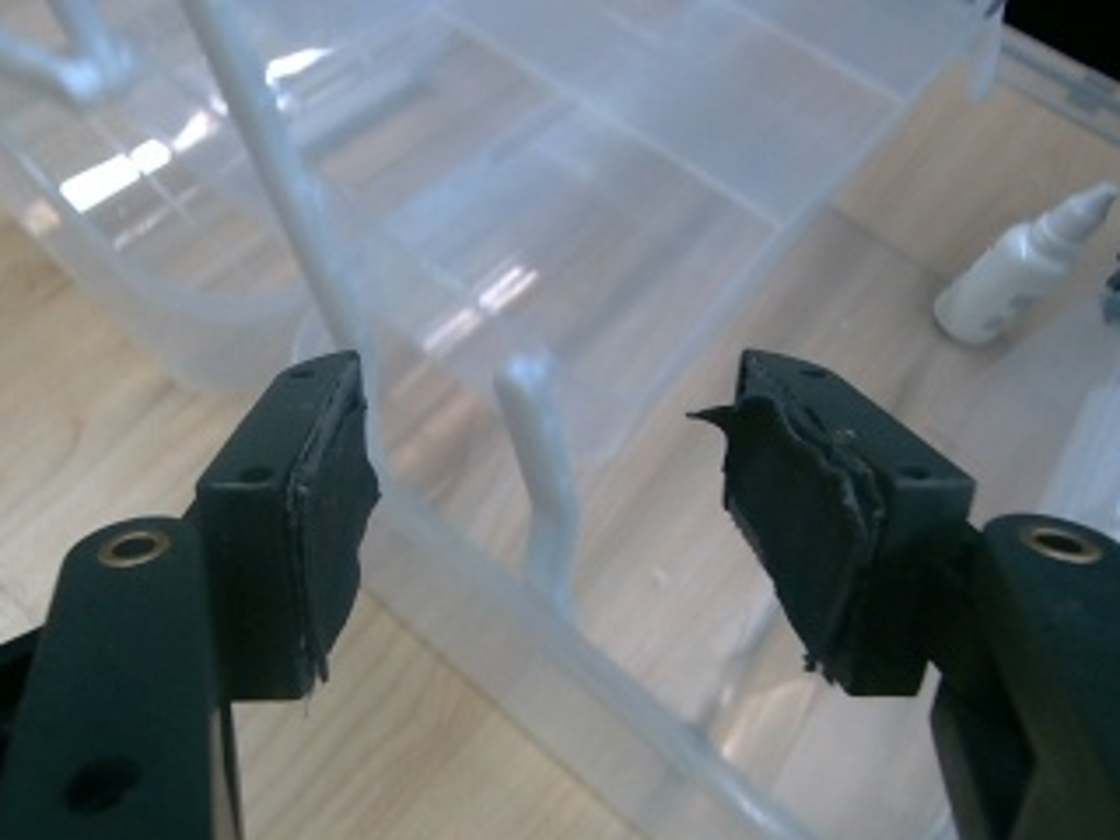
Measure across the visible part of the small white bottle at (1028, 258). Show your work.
Actual size ≈ 2.9 cm
Edges: (1005, 235), (1054, 284)
Apparent size = √((1054 − 1005)² + (284 − 235)²) = 69 px
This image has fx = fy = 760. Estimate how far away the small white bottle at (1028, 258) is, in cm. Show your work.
Depth = focal length × actual size / apparent size = 760 × 2.9 / 69 = 31.9 cm
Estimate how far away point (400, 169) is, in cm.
36.1
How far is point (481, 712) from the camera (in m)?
0.245
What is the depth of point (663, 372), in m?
0.319
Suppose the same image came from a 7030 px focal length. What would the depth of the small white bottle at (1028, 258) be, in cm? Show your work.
Depth = focal length × actual size / apparent size = 7030 × 2.9 / 69 = 295.5 cm
